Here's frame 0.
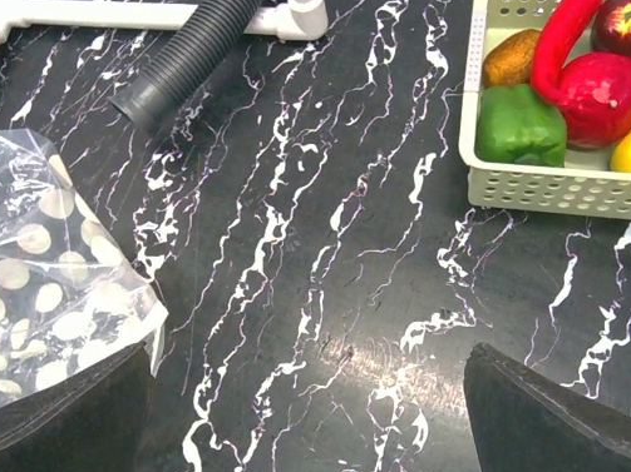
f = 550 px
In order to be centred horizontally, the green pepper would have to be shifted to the left.
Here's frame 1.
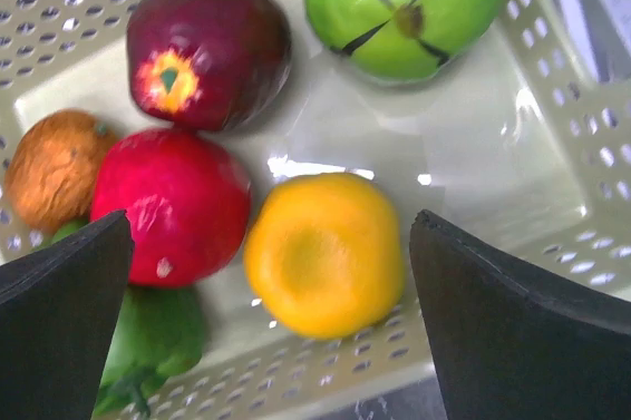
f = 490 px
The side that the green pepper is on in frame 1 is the left.
